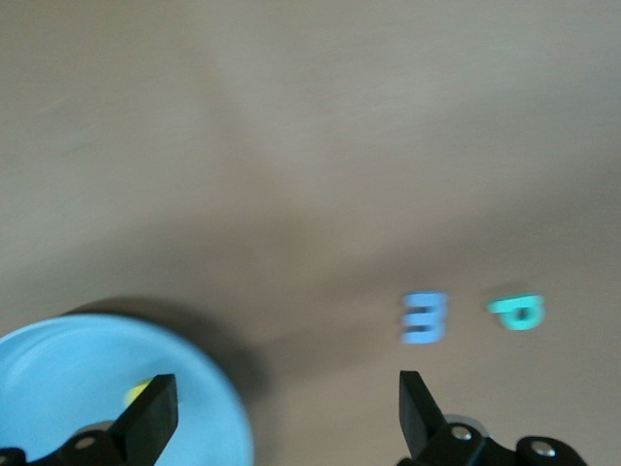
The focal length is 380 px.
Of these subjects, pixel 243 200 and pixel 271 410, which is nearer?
pixel 243 200

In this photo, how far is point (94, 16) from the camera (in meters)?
0.22

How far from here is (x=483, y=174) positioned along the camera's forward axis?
9.62 inches

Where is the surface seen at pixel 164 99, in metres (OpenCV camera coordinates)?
(-0.091, -0.084, 0.229)

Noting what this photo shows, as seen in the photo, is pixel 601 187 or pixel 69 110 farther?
pixel 601 187

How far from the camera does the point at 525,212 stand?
250 millimetres

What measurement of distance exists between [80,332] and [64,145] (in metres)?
0.12

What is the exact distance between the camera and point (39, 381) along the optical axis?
0.834 ft

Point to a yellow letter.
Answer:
[138,392]

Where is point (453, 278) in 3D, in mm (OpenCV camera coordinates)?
(96, 28, 258)

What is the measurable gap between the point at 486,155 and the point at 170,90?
20.3 centimetres

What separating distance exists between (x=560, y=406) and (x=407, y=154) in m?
0.22

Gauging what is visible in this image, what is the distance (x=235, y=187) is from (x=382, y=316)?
0.436 feet

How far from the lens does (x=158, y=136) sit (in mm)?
233

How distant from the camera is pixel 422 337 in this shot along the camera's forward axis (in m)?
0.26

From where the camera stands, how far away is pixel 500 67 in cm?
23.2

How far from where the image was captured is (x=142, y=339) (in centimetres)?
25.1
